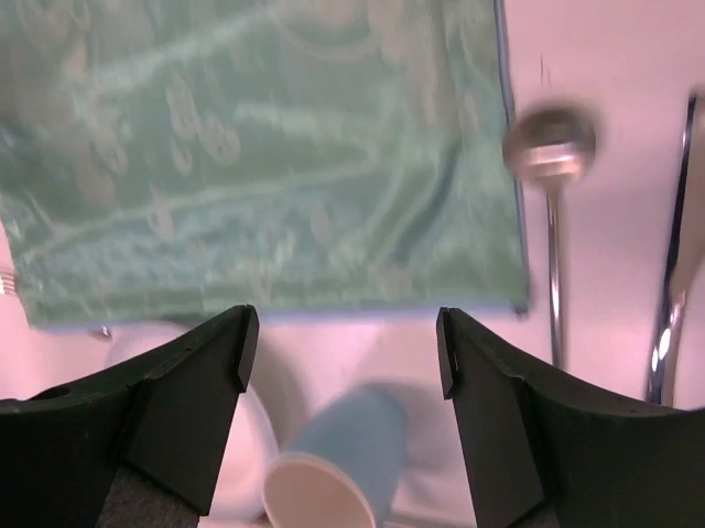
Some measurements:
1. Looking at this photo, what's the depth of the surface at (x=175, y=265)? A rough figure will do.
15 inches
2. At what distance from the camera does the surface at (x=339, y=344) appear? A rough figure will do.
14 inches
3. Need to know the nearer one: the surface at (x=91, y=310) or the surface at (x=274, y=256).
The surface at (x=274, y=256)
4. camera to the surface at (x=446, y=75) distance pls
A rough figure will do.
10 inches
